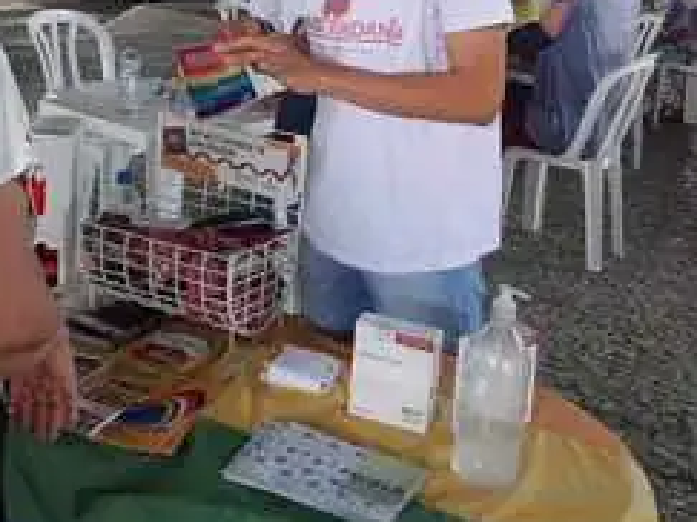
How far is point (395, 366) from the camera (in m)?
1.597
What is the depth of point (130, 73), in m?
3.203
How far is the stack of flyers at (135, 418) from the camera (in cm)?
157.5
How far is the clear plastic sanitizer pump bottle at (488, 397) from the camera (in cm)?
152.2
